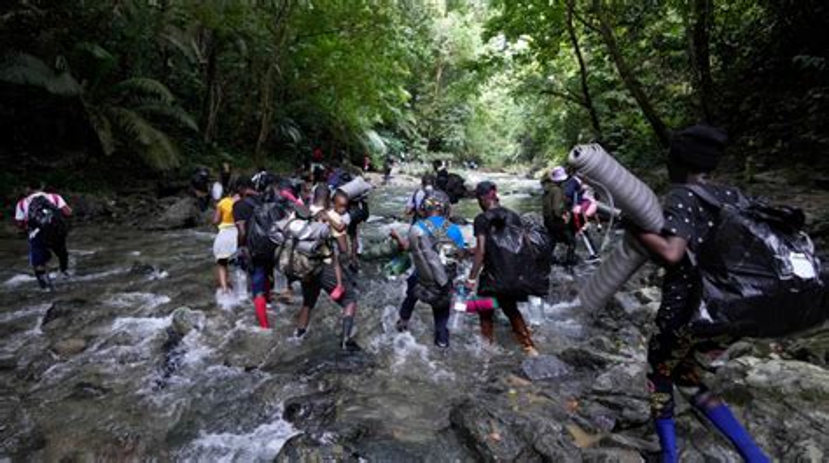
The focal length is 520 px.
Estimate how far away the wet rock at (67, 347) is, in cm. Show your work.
Opposite edges: (52, 349), (87, 342)
Actual span ≈ 37.4 cm
Span in pixels = √((87 - 52)² + (349 - 342)²) = 36 px
Depth = focal length × actual span / span in pixels = 520 × 37.4 / 36 = 540.2 cm
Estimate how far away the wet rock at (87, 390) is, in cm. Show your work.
Opposite edges: (71, 390), (109, 390)
Actual span ≈ 34.4 cm
Span in pixels = 109 - 71 = 38 px
Depth = focal length × actual span / span in pixels = 520 × 34.4 / 38 = 470.7 cm
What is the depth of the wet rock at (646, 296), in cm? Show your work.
Opposite edges: (635, 295), (661, 294)
Actual span ≈ 34.0 cm
Span in pixels = √((661 - 635)² + (295 - 294)²) = 26 px
Depth = focal length × actual span / span in pixels = 520 × 34.0 / 26 = 680.0 cm
